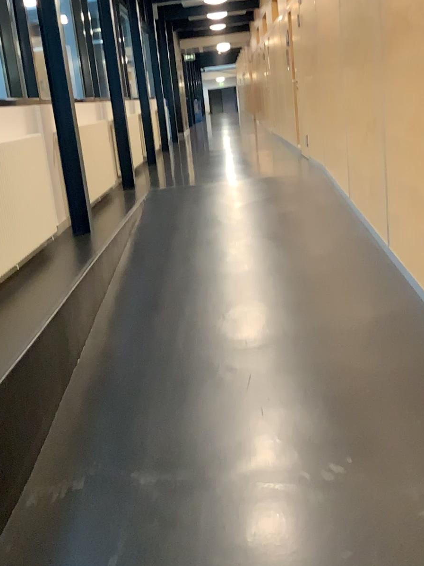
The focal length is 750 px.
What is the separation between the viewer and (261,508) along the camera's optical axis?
2.70m

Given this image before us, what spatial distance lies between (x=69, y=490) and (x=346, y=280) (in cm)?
260

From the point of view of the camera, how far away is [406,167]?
4.56 metres

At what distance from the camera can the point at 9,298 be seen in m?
4.14

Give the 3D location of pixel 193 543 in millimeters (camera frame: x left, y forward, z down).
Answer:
(62, 2532, 877)

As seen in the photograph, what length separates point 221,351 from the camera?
4.11m

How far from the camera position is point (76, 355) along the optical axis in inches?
160

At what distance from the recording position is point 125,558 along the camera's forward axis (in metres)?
2.49

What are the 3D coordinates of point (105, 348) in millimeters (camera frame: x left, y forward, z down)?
(618, 4330, 378)

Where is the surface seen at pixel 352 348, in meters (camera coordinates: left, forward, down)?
(-0.74, 3.99, 0.34)

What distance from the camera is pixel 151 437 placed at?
3.33 m

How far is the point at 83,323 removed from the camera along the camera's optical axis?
4.37 metres

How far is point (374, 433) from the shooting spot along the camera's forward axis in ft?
10.3
